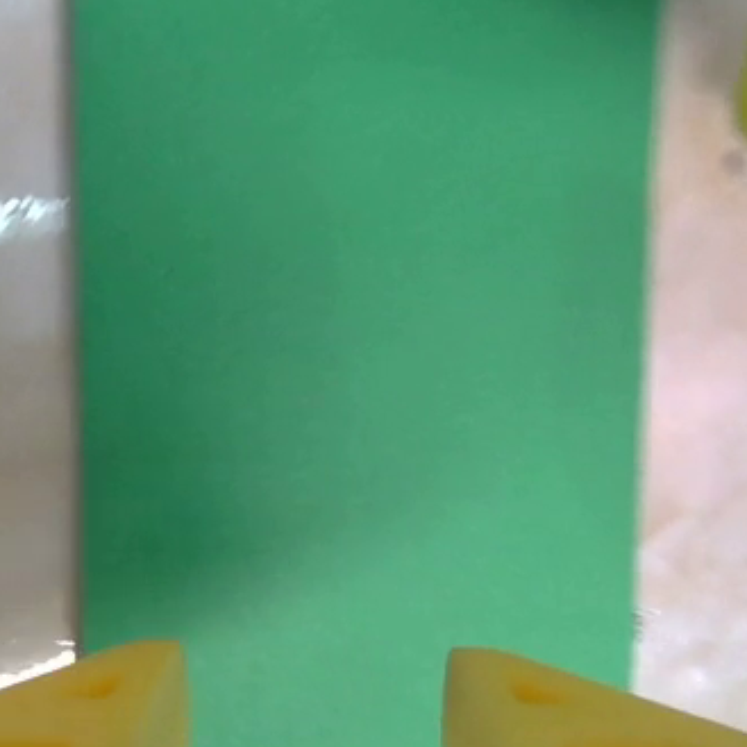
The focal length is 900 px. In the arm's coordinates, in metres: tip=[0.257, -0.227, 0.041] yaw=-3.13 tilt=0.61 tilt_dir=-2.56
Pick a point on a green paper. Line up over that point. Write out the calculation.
Green paper: at (366, 26)
Going straight down, the gripper lands at: (202, 590)
Offset right in the picture ≈ 0.024 m
Offset up in the picture ≈ 0.075 m
Picture right, in the arm's axes = (cos(yaw), sin(yaw)) = (cos(-3.13), sin(-3.13)) = (-1.000, -0.012)
Picture up, in the arm's axes = (-sin(yaw), cos(yaw)) = (0.012, -1.000)
Move = offset right × picture right + offset up × picture up = 0.024 × (-1.000, -0.012) + 0.075 × (0.012, -1.000) = (-0.023, -0.075) m
Goal = tip + move = (0.257, -0.227) + (-0.023, -0.075) = (0.234, -0.302) m
Length of the move = √((-0.023)² + (-0.075)²) = 0.078 m
Lined up already (within 0.02 m)? 0.078 ≥ 0.02, so no
